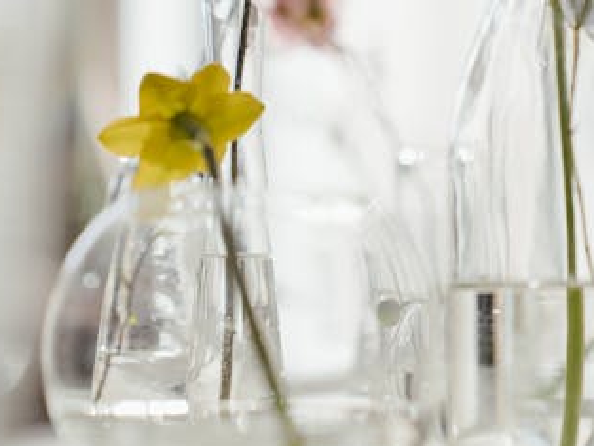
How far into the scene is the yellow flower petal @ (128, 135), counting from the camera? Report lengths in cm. 49.0
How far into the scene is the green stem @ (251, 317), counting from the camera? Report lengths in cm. 47.3
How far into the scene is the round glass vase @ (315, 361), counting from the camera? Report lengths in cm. 45.5
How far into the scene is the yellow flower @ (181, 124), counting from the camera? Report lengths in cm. 48.5
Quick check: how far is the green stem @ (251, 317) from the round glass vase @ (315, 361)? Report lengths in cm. 2.9
